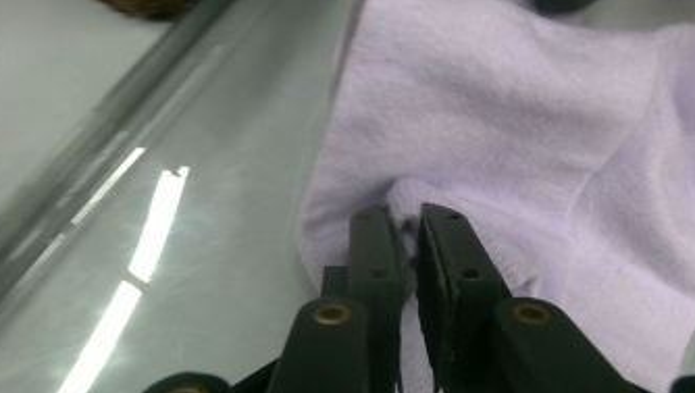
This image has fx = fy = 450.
What depth would a depth sensor at the camera report for the point at (x=275, y=73)? Answer: 13.7 cm.
Depth to the lilac sock located at (x=552, y=142), please. Answer: It's roughly 10.4 cm from the lens.
Does the gap between the lens and the shiny metal tray located at (x=157, y=223) exceed 5 cm? Answer: yes
How far would I have to move to get from the point at (x=100, y=348) to the white tabletop located at (x=1, y=80) in a straight line? Answer: Straight line: 7.6 cm.
How far back from the lens is the white tabletop located at (x=1, y=80)? Answer: Close to 12.2 cm.
Relative to the camera, is the point at (x=298, y=156) nearer than the point at (x=100, y=348)? Answer: no
